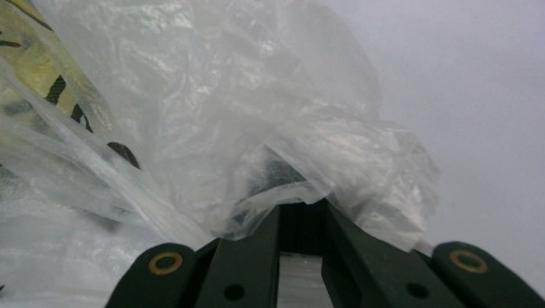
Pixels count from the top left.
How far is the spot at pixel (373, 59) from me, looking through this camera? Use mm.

123 mm from the camera.

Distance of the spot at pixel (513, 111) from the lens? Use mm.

I'd estimate 107 mm.

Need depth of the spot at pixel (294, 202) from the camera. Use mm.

The camera is 81 mm from the spot at pixel (294, 202).

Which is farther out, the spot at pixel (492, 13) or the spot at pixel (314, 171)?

That would be the spot at pixel (492, 13).

